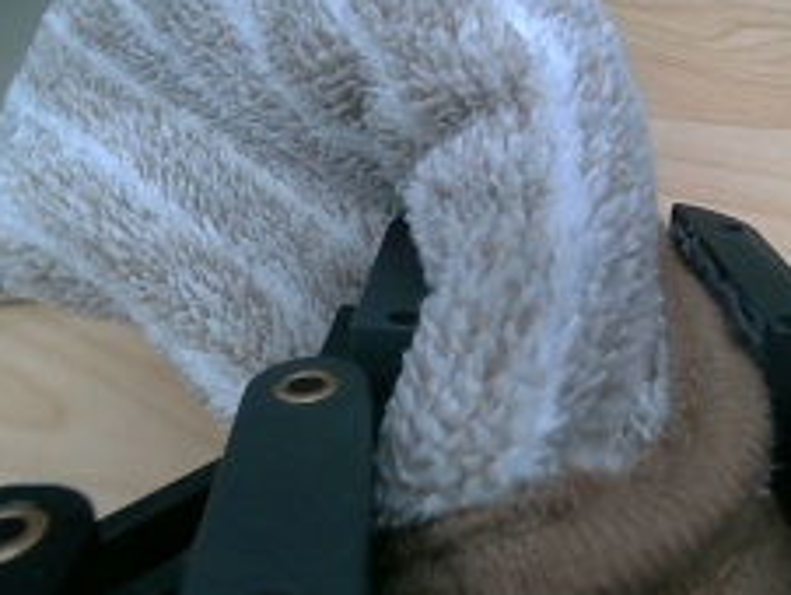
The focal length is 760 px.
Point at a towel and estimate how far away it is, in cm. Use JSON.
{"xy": [327, 57], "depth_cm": 9.0}
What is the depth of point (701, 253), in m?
0.098
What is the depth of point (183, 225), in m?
0.097
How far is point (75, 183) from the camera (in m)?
0.097
